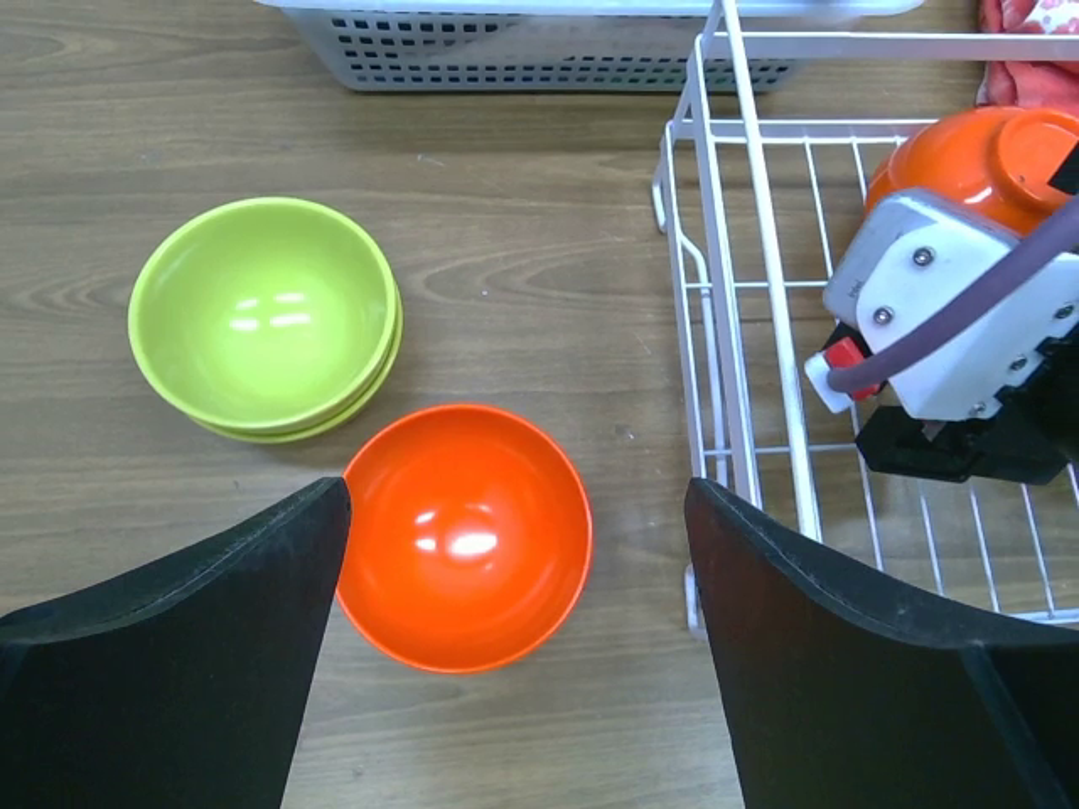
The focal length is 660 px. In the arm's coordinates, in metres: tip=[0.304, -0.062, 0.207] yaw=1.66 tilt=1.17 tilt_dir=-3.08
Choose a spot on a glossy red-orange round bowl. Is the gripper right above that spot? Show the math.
Glossy red-orange round bowl: at (469, 538)
Spot straight below the gripper: (503, 557)
Gap right in the picture ≈ -0.016 m
Gap up in the picture ≈ 0.008 m
Picture right, in the arm's axes = (cos(yaw), sin(yaw)) = (cos(1.66), sin(1.66)) = (-0.089, 0.996)
Picture up, in the arm's axes = (-sin(yaw), cos(yaw)) = (-0.996, -0.089)
Move = gap right · picture right + gap up · picture up = -0.016 · (-0.089, 0.996) + 0.008 · (-0.996, -0.089) = (-0.007, -0.017) m
Goal = tip + move = (0.304, -0.062) + (-0.007, -0.017) = (0.297, -0.079) m
Distance to move = √((-0.007)² + (-0.017)²) = 0.018 m
Lined up (within 0.02 m)? 0.018 < 0.02, so yes
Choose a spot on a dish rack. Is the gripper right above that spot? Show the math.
Dish rack: at (987, 543)
Spot straight below the gripper: (503, 557)
Gap right in the picture ≈ 0.259 m
Gap up in the picture ≈ 0.009 m
Picture right, in the arm's axes = (cos(yaw), sin(yaw)) = (cos(1.66), sin(1.66)) = (-0.089, 0.996)
Picture up, in the arm's axes = (-sin(yaw), cos(yaw)) = (-0.996, -0.089)
Move = gap right · picture right + gap up · picture up = 0.259 · (-0.089, 0.996) + 0.009 · (-0.996, -0.089) = (-0.032, 0.257) m
Goal = tip + move = (0.304, -0.062) + (-0.032, 0.257) = (0.272, 0.195) m
Distance to move = √((-0.032)² + 0.257²) = 0.259 m
Lined up (within 0.02 m)? 0.259 ≥ 0.02, so no
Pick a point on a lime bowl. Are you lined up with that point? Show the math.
Lime bowl: at (263, 307)
Spot straight below the gripper: (503, 557)
Gap right in the picture ≈ -0.117 m
Gap up in the picture ≈ 0.115 m
Picture right, in the arm's axes = (cos(yaw), sin(yaw)) = (cos(1.66), sin(1.66)) = (-0.089, 0.996)
Picture up, in the arm's axes = (-sin(yaw), cos(yaw)) = (-0.996, -0.089)
Move = gap right · picture right + gap up · picture up = -0.117 · (-0.089, 0.996) + 0.115 · (-0.996, -0.089) = (-0.104, -0.127) m
Goal = tip + move = (0.304, -0.062) + (-0.104, -0.127) = (0.200, -0.189) m
Distance to move = √((-0.104)² + (-0.127)²) = 0.164 m
Lined up (within 0.02 m)? 0.164 ≥ 0.02, so no
